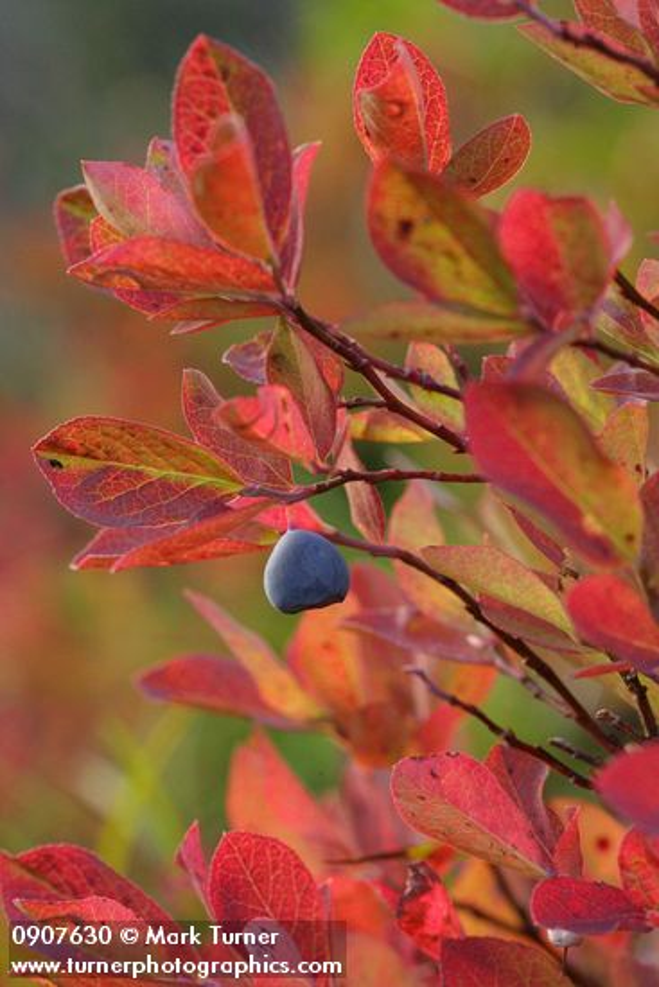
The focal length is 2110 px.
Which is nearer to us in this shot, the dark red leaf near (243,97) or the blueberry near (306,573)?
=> The dark red leaf is closest.
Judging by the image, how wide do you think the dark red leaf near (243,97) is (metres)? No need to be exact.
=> Around 0.01 metres, I'd say.
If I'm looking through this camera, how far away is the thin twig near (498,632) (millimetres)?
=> Somewhere near 222 millimetres.
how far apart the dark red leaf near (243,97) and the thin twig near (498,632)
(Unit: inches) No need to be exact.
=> 3 inches
